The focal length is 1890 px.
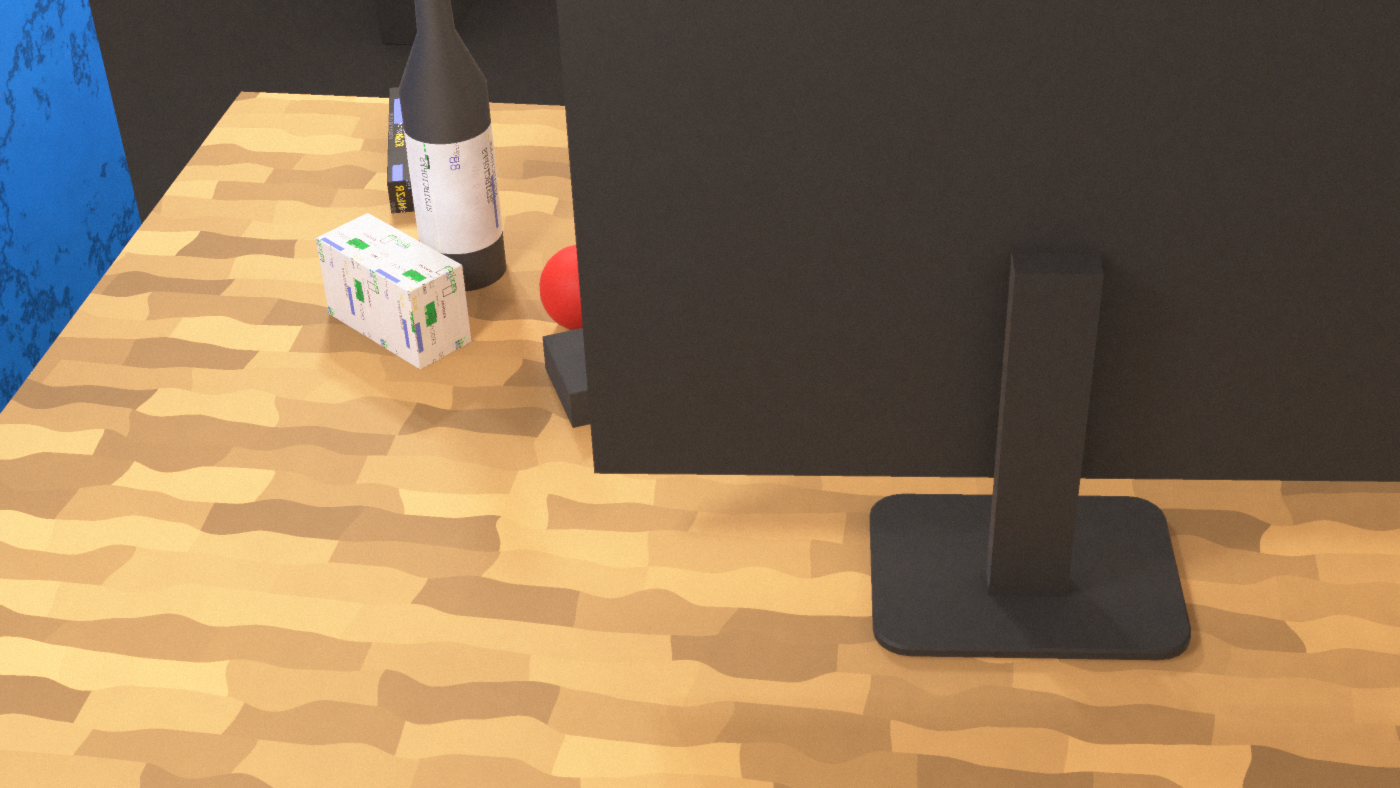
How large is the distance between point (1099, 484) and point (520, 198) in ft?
2.185

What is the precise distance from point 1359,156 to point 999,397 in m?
0.276

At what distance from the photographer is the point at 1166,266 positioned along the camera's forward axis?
1202 mm

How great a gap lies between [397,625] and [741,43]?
497 millimetres

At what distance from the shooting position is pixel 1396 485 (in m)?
1.440

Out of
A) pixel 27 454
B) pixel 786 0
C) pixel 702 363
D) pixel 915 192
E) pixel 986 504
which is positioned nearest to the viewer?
pixel 786 0

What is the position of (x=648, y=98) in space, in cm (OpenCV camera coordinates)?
(-3.1, -18.0, 115.1)

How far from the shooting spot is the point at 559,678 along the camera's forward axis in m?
1.299

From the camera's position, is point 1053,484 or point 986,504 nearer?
point 1053,484

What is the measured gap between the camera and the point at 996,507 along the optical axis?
1.291 meters

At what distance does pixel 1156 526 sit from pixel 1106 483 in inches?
2.73

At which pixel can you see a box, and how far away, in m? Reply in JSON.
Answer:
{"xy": [394, 290], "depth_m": 1.572}

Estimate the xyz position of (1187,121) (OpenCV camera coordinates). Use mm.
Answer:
(295, -165, 1141)

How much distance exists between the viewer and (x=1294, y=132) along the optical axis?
1.141 m

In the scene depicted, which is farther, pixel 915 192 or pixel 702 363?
pixel 702 363

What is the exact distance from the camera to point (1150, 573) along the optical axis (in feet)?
4.438

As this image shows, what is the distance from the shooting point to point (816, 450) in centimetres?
130.4

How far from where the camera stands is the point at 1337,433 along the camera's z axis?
1.272m
